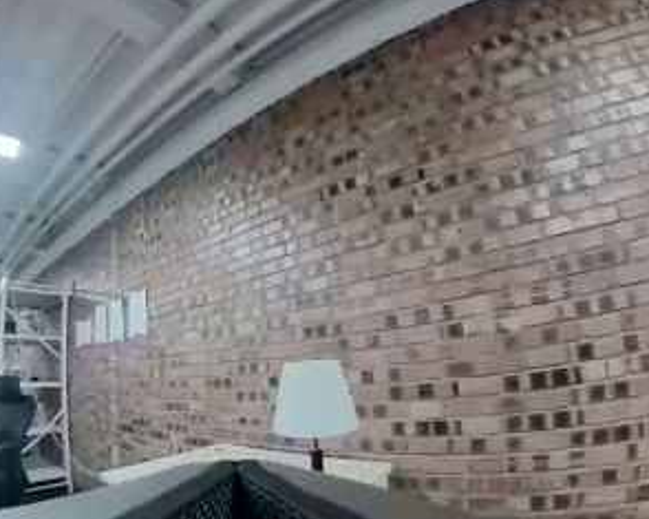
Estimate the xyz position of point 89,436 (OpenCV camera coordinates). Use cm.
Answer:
(-176.5, 137.0, 192.0)

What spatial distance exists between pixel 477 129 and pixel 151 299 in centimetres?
184.2

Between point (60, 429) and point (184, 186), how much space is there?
2421 millimetres

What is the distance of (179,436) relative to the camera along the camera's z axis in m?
1.481

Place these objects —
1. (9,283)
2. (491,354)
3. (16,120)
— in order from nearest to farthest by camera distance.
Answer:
(491,354) < (16,120) < (9,283)

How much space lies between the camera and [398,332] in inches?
44.56

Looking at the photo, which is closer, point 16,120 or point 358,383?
point 358,383

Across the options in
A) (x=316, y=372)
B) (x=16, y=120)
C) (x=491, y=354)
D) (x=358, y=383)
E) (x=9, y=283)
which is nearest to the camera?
(x=316, y=372)

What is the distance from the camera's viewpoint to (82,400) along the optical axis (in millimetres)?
2042

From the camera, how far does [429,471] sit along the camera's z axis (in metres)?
0.969

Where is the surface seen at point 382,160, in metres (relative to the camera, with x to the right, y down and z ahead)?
(0.229, -0.377, 1.294)

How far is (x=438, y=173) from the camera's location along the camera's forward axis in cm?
118.3

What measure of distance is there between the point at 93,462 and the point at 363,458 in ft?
7.138

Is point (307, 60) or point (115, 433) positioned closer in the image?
point (307, 60)

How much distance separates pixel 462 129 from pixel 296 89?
824mm

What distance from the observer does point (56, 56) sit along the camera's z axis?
1.470 m

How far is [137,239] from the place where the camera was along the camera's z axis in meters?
2.016

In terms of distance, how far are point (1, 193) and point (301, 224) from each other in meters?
3.327

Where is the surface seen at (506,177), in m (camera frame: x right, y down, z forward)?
(0.597, -0.268, 1.074)

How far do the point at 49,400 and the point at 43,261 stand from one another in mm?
1735

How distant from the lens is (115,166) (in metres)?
2.382

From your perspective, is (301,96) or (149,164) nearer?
(301,96)

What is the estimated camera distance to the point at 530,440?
86.9 centimetres
